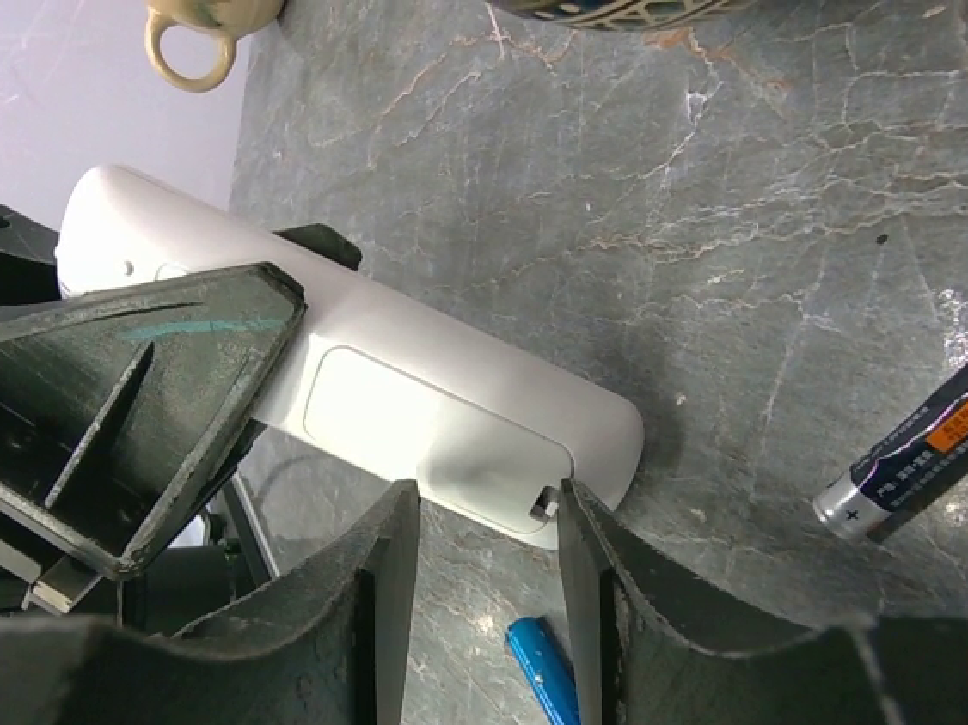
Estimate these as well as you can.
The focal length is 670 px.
Q1. Where does the blue battery near [530, 645] sit, left or right, with respect to the gripper?
A1. right

Q2. What's the fingertip-to-target distance if the target is the dark battery near [939, 442] (cm)?
A2. 8.6

